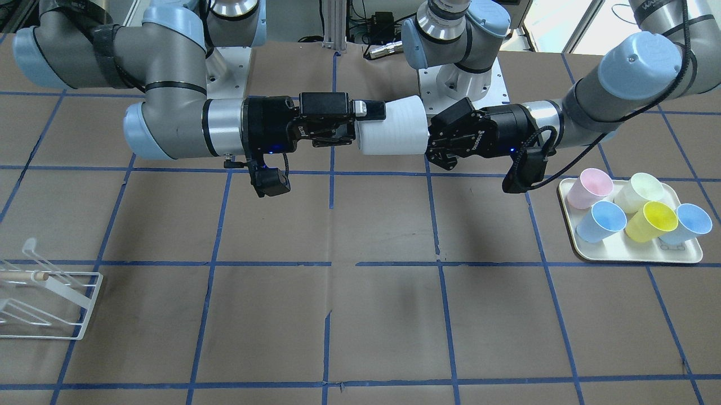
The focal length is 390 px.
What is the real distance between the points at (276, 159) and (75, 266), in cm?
48.4
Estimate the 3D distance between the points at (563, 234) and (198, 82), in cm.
82.3
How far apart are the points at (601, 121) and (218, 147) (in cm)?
51.2
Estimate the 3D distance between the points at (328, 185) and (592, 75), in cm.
59.4
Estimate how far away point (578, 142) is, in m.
0.584
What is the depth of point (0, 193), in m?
0.900
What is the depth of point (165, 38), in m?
0.495
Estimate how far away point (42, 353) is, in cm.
73.5
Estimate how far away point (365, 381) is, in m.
0.739
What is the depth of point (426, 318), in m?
0.804
